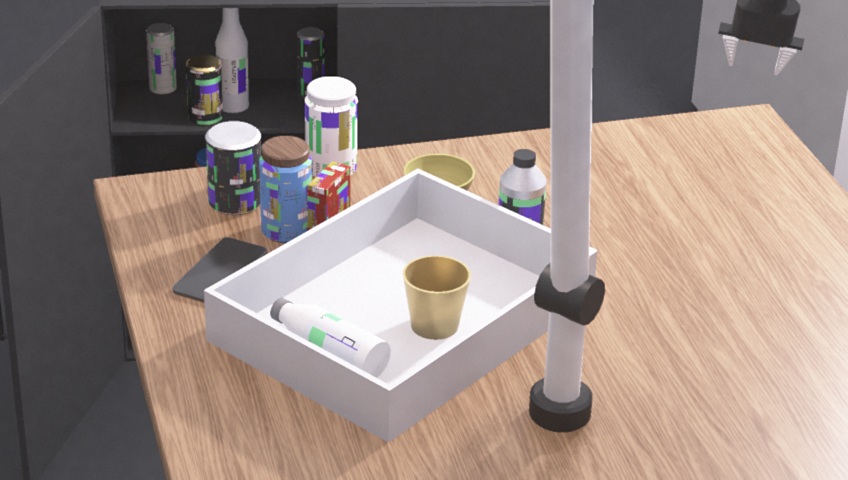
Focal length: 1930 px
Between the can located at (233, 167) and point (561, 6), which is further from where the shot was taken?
The can located at (233, 167).
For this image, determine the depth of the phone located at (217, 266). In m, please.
2.51 metres.
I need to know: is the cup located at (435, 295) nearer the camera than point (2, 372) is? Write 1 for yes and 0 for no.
1
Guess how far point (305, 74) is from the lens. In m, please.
3.74 metres.
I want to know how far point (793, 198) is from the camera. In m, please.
2.71 metres.
